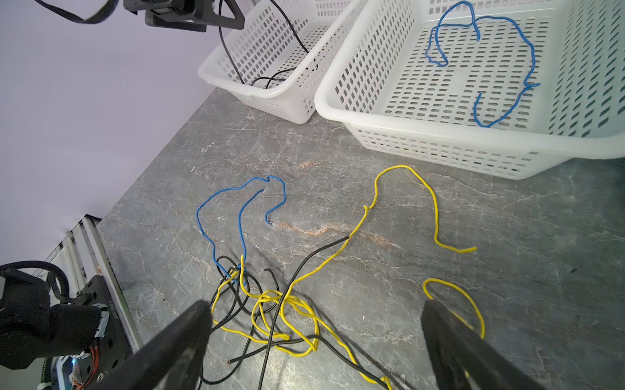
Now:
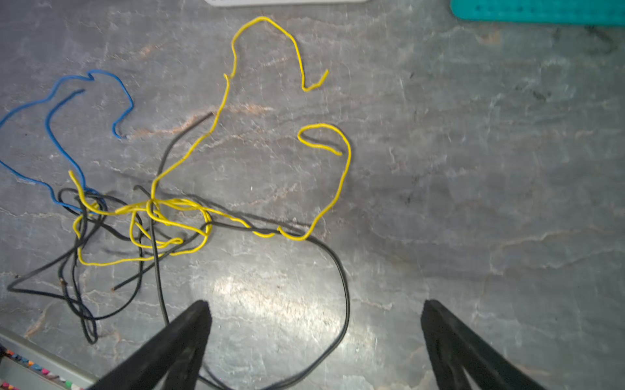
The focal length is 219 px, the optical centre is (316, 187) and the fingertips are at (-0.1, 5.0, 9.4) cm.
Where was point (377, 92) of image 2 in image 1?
[524, 274]
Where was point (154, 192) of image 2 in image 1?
[288, 291]
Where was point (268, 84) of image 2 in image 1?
[400, 223]
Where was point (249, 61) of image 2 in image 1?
[385, 197]
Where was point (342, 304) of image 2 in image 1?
out of view
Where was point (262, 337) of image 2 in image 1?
out of view
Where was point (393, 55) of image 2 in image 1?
[547, 240]
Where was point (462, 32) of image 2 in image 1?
out of view
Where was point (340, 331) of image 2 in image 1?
out of view
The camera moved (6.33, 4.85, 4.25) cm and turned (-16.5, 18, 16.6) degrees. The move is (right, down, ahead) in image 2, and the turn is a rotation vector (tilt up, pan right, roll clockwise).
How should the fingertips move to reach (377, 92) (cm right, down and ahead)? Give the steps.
In image 1: (524, 274)
Lens distortion: small, but non-square pixels can throw off triangulation
Depth ≈ 21.7 cm
Right of the camera ≈ 6.1 cm
Down from the camera ≈ -8.8 cm
From the fingertips = (right, down, depth) − fingertips = (6.1, -8.8, 21.7) − (-0.1, 5.0, 9.4) = (6.2, -13.8, 12.3) cm
Between the fingers? no
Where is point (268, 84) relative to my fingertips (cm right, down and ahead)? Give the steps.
In image 1: (400, 223)
Lens distortion: small, but non-square pixels can throw off triangulation
Depth ≈ 23.7 cm
Right of the camera ≈ -5.1 cm
Down from the camera ≈ -10.5 cm
From the fingertips = (right, down, depth) − fingertips = (-5.1, -10.5, 23.7) − (-0.1, 5.0, 9.4) = (-5.0, -15.5, 14.3) cm
Between the fingers? no
